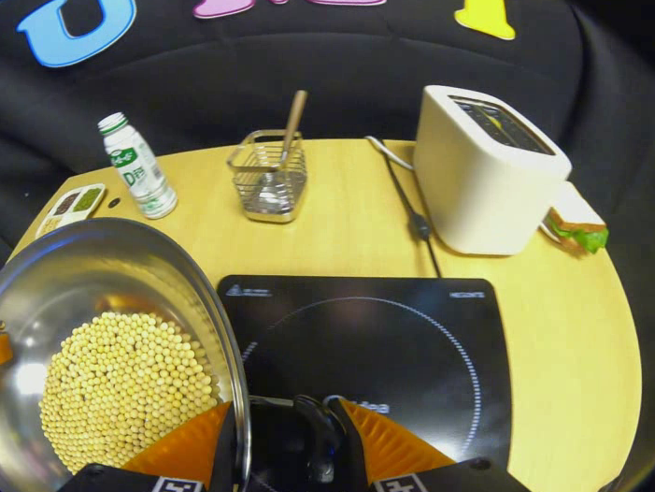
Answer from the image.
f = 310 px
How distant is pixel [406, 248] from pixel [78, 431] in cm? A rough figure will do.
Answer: 41
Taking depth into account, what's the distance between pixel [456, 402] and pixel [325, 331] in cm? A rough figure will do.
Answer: 14
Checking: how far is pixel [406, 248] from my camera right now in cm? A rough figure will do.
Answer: 38
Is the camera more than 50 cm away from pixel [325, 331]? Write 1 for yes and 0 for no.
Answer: 0
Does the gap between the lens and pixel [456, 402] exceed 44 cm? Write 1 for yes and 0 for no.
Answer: 0
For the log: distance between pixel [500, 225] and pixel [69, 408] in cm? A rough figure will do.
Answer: 47
